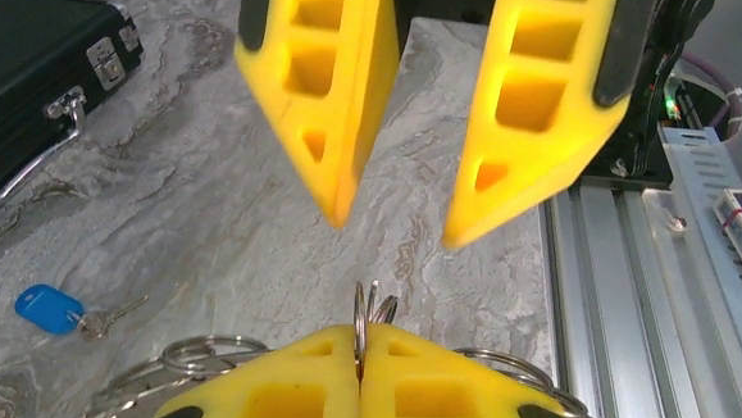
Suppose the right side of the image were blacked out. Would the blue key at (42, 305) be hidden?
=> no
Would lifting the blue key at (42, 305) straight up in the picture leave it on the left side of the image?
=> yes
